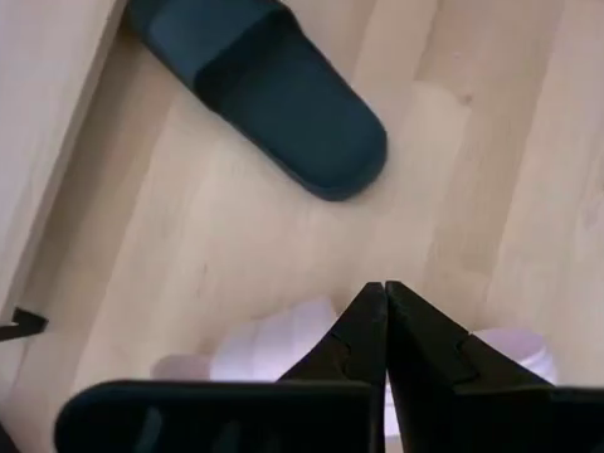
the black slide near (232,44) lateral side: left
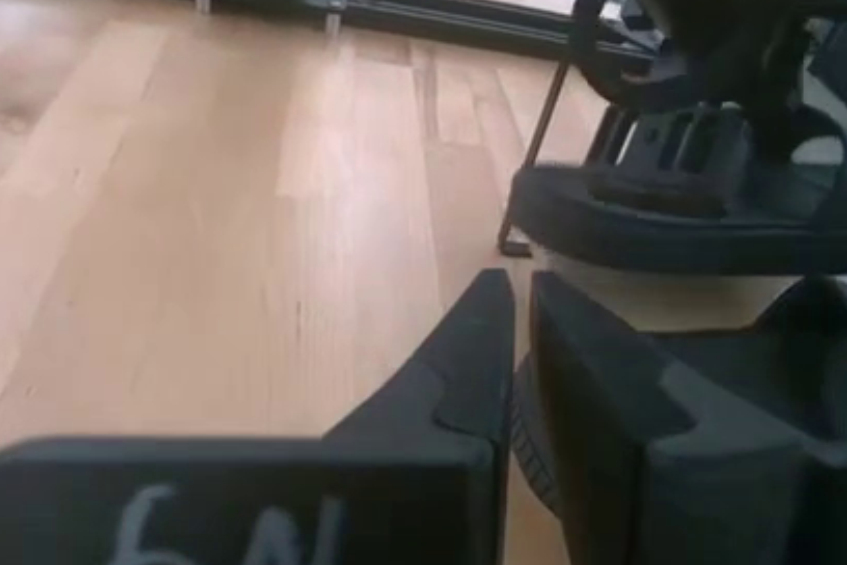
the black slide near (719,196) lateral side: right
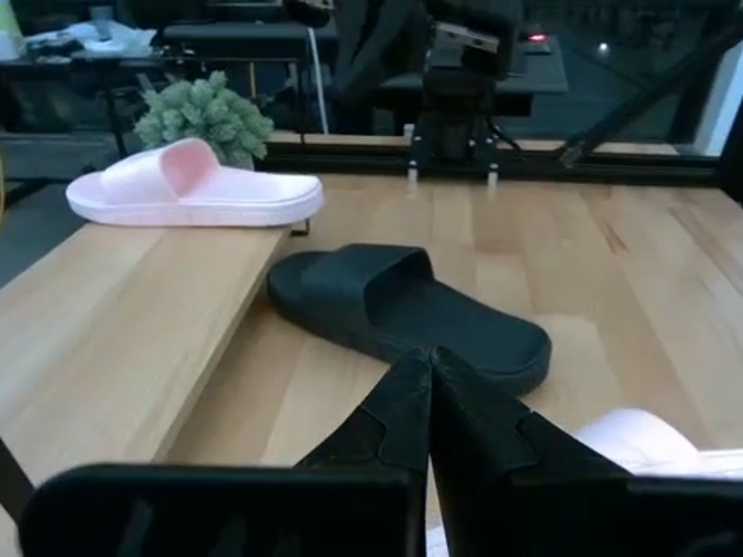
the black slide near (359,293) lateral side: left
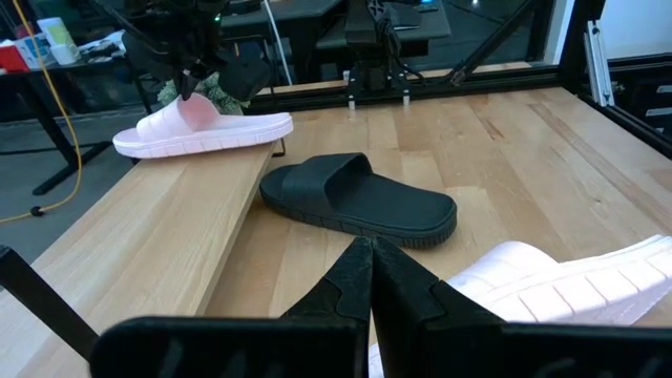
the black slide near (328,192) lateral side: left
